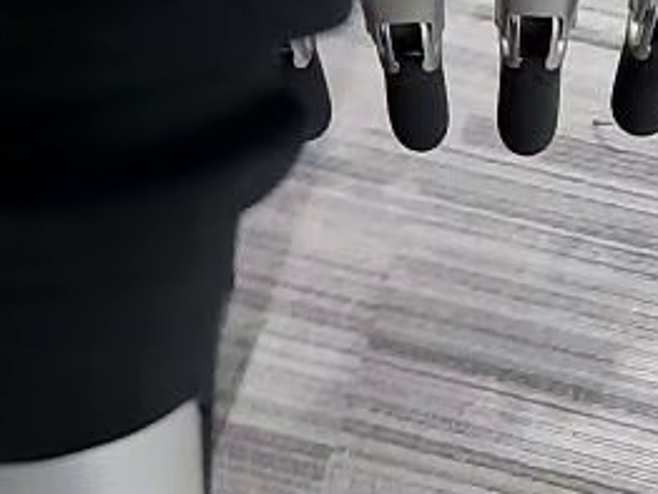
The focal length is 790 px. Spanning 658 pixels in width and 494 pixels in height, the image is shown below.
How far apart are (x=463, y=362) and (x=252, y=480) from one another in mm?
183

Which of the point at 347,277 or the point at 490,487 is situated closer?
the point at 490,487

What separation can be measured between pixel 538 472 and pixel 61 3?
57.4cm

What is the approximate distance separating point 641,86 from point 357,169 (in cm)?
52.6

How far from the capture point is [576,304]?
61.8cm

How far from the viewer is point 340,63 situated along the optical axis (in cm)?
73.7

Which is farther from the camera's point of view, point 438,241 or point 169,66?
point 438,241

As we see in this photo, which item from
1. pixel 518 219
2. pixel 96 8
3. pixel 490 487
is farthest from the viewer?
pixel 518 219

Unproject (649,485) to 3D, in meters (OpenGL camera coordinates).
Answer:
(0.239, -0.179, -0.553)

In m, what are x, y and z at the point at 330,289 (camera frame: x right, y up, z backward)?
(0.002, -0.035, -0.653)

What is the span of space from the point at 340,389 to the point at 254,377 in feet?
0.22

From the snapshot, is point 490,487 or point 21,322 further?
point 490,487

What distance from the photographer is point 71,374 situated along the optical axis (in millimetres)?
69

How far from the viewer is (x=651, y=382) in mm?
583

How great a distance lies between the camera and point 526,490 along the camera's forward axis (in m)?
0.57

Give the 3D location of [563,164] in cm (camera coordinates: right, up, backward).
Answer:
(20.1, 7.3, -66.8)

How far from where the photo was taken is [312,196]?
688 millimetres

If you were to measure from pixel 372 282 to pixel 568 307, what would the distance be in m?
0.16

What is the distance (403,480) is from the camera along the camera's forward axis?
58.4 cm

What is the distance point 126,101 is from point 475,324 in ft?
1.92

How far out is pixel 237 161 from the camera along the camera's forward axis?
0.216 feet

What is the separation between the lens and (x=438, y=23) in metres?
0.17

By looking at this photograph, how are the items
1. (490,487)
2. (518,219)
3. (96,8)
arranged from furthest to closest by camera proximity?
(518,219)
(490,487)
(96,8)
